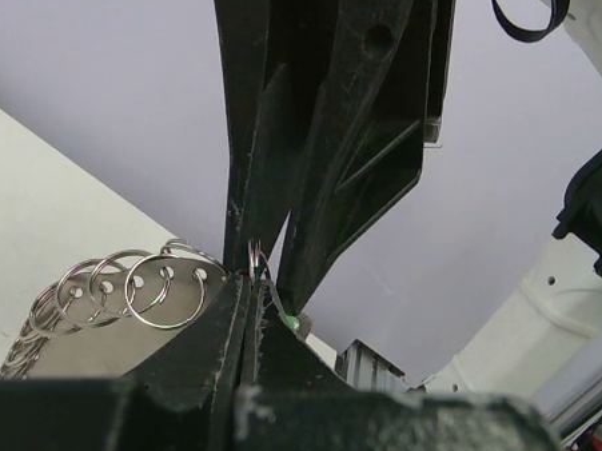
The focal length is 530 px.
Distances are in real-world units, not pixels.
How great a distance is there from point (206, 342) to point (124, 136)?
73.9 cm

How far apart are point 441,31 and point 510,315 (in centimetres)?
31.8

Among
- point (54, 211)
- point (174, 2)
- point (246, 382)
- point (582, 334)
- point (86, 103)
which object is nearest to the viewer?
point (246, 382)

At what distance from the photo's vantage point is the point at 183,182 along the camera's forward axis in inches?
30.67

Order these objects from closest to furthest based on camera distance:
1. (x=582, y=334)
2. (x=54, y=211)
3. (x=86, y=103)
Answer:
(x=582, y=334)
(x=54, y=211)
(x=86, y=103)

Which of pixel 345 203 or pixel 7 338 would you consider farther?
pixel 7 338

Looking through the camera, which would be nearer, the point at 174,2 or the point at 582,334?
the point at 582,334

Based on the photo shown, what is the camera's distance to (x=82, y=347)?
161 mm

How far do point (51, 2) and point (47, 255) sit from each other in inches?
16.15

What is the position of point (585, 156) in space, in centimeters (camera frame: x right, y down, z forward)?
(36.1, -8.7, 68.6)

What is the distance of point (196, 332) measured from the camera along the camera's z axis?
0.324 ft

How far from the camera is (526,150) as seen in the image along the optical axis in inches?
27.35

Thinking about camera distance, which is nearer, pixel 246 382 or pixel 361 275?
pixel 246 382

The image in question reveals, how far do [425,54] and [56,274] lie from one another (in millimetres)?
481

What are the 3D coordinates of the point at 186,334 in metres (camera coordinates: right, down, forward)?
(-0.022, 0.021, 0.098)

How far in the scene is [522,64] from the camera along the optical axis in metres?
0.666

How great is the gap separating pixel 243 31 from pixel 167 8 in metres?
0.628

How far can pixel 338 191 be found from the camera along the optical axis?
16.1 cm

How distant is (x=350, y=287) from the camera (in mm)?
788

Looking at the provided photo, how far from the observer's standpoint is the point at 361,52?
0.483ft

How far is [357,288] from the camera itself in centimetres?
78.6

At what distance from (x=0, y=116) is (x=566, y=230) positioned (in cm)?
71.7

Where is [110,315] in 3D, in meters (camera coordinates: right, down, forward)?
(-0.061, 0.029, 0.164)
